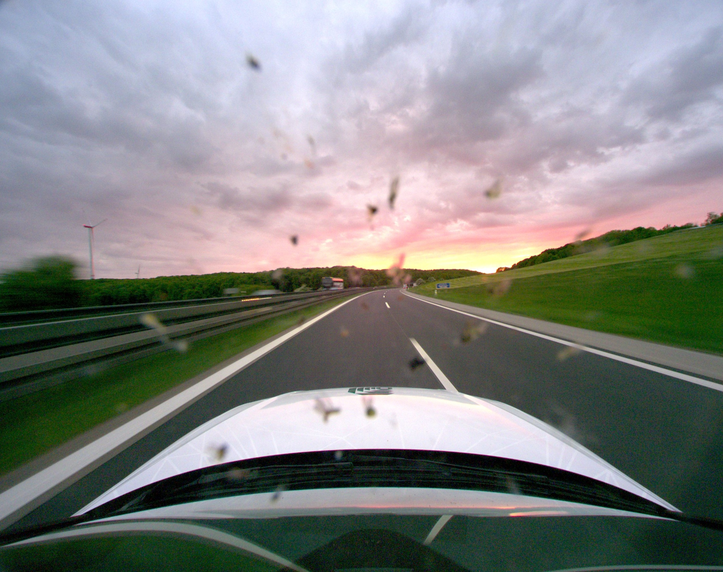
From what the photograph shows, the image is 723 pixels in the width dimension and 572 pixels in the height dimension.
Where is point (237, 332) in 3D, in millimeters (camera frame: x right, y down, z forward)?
(-3946, 1440, 8272)

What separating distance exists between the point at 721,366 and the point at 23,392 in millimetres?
10097

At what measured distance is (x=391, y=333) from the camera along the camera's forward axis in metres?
8.54

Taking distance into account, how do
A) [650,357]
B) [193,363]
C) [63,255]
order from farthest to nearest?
1. [63,255]
2. [650,357]
3. [193,363]

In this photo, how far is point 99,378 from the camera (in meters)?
4.11

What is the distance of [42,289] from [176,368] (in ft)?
71.5

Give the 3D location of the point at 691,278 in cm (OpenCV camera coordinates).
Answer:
(2947, -57, 2452)

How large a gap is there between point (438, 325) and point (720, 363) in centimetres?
644

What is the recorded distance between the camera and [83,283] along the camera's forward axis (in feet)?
62.4

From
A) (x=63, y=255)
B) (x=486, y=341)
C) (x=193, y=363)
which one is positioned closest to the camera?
(x=193, y=363)

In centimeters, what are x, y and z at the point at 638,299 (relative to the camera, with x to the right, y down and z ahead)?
(1796, 97, 1790)

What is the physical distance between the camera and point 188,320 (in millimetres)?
8339

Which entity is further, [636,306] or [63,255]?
[63,255]

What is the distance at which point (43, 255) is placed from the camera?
19.4 metres

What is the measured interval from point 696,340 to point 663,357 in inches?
90.2

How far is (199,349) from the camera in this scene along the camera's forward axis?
630cm

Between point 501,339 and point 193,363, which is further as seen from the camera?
point 501,339

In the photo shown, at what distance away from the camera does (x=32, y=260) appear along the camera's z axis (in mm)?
18188

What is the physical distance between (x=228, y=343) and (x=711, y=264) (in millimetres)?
55014

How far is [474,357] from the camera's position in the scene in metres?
5.58

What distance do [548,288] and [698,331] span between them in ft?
97.0

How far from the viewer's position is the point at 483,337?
7.69 metres
